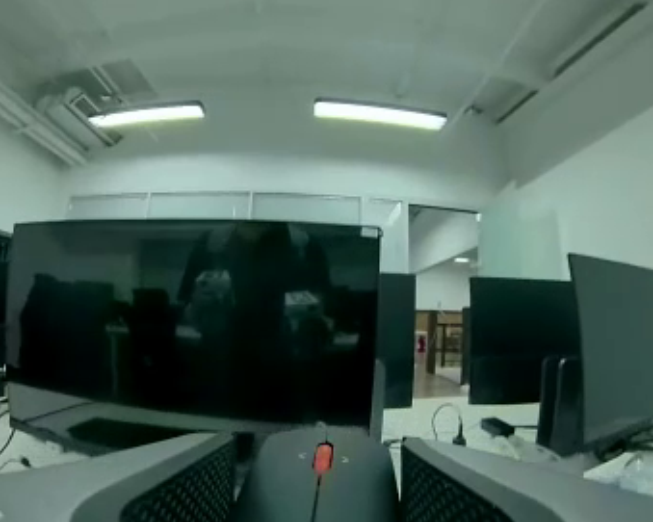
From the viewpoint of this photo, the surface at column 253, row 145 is 3.05 m away.
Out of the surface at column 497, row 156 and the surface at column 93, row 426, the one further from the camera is the surface at column 497, row 156.
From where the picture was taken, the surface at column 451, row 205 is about 3.09 m away.
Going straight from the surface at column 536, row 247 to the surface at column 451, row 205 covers 1.00 m.
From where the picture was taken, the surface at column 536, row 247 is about 2.53 m away.
